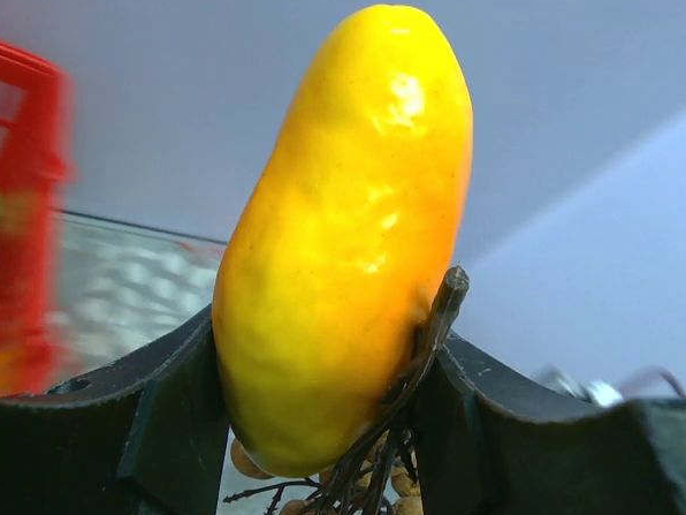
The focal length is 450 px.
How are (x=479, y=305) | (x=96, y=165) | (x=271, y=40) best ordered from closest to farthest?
(x=271, y=40) → (x=96, y=165) → (x=479, y=305)

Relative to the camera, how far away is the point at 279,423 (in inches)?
3.87

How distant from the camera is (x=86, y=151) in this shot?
548 mm

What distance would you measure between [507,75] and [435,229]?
24.83 inches

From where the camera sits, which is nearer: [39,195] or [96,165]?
[39,195]

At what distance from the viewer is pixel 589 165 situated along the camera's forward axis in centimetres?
88.6

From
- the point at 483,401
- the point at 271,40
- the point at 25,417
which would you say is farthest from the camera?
the point at 271,40

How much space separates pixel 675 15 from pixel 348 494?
2.616 feet

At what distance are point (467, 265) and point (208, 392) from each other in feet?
3.380

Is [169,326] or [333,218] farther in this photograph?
[169,326]

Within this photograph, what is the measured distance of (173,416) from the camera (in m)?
0.086

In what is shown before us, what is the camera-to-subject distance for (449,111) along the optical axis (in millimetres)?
93

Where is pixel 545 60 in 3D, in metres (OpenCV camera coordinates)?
(0.285, -0.278, 0.628)

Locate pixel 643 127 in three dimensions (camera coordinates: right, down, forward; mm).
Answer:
(562, -243, 830)

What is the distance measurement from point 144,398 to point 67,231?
0.636m

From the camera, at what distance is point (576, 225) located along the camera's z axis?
91.6 centimetres

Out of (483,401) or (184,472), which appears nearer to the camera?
(483,401)

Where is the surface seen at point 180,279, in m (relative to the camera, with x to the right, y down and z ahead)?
(-0.227, 0.030, 0.628)

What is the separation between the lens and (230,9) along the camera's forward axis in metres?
0.456

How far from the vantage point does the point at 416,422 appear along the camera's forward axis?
11.8 cm

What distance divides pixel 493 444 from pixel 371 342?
0.120 ft

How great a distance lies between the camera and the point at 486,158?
779mm

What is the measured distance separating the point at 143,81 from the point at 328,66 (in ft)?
1.584
